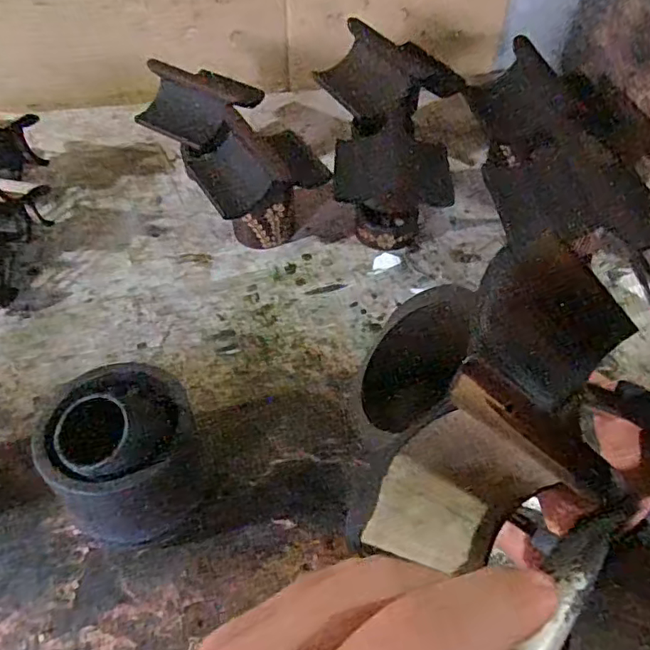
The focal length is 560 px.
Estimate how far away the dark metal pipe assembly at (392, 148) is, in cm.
66.5
